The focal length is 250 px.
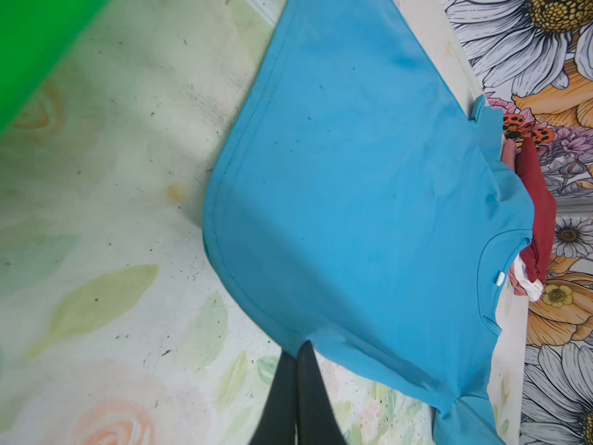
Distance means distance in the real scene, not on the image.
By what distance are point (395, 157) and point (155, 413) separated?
12.23 inches

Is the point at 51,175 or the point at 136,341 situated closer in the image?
the point at 51,175

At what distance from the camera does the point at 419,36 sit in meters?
0.356

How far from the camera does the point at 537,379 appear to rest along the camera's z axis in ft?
2.099

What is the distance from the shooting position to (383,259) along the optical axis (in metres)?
0.282

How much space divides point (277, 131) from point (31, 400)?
207 mm

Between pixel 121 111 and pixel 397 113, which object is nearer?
pixel 121 111

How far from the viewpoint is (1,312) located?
12.1cm

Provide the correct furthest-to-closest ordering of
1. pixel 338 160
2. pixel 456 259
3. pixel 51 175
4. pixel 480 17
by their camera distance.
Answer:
pixel 480 17 > pixel 456 259 > pixel 338 160 > pixel 51 175

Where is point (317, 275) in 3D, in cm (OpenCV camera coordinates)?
(1.8, 4.4, 22.6)

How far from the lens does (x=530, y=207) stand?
461 millimetres

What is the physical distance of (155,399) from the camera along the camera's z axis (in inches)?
6.19

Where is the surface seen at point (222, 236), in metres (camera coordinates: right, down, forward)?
(-0.053, 0.009, 0.179)

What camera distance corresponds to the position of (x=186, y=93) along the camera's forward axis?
0.169 metres

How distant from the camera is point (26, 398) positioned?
0.125 meters

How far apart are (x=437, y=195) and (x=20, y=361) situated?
16.47 inches

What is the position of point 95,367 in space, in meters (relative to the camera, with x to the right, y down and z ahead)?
(-0.110, 0.074, 0.141)

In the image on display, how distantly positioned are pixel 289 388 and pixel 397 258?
0.256 m

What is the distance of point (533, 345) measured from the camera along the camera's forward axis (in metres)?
0.670

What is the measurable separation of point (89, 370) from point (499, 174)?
62.5 centimetres

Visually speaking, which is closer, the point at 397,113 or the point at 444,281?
the point at 397,113

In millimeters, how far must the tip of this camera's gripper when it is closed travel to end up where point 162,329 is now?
107

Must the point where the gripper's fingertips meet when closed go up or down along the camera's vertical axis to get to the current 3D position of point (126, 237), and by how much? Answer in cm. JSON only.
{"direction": "up", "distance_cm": 4.0}

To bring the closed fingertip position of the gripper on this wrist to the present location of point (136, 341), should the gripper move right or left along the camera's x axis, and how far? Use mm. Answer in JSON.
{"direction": "left", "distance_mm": 95}

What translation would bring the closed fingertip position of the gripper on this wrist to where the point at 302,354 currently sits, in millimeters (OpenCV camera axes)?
(2, -7, -11)

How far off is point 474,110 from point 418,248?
298mm

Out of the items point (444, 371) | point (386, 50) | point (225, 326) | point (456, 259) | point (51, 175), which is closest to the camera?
point (51, 175)
